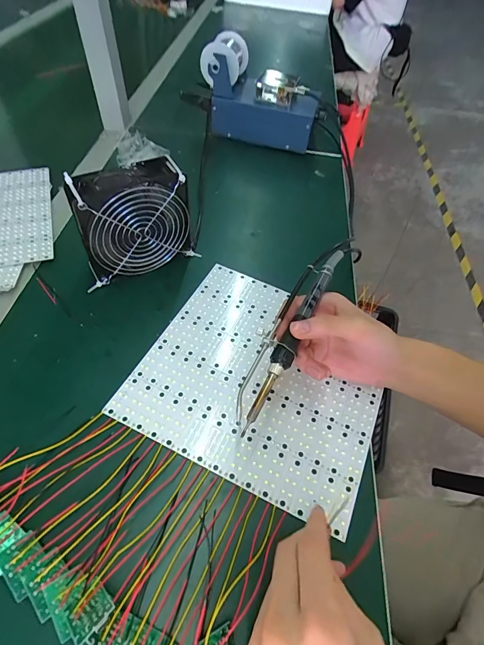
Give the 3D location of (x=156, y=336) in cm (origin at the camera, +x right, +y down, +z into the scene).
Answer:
(-9.4, 1.5, 39.3)

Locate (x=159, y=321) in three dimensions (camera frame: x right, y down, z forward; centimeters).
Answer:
(-9.3, -0.1, 40.2)

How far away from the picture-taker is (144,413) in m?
0.34

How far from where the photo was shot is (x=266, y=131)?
2.070 feet

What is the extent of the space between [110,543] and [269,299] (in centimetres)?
28.8

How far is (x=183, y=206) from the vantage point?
0.40 metres

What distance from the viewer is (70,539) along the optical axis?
0.881 feet

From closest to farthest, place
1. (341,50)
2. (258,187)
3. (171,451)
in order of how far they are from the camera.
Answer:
(171,451) < (258,187) < (341,50)

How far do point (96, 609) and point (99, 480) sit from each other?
3.60 inches

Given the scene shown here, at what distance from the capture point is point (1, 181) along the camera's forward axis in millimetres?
544

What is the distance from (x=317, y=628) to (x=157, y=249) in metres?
0.37

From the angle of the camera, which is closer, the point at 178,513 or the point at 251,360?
the point at 178,513

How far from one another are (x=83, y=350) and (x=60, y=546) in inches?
7.08

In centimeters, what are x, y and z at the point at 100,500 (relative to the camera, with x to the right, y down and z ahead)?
(-11.4, 14.4, 28.9)

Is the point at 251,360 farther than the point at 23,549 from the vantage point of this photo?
Yes

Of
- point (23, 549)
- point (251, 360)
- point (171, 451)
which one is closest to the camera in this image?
point (23, 549)

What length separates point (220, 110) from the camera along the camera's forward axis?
62.1 centimetres

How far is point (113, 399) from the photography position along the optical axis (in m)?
0.34

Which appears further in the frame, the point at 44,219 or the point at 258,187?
the point at 258,187

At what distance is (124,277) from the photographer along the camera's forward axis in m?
0.43

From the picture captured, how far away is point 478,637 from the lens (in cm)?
33.5

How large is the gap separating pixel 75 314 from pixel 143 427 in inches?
6.32

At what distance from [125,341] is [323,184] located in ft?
1.32
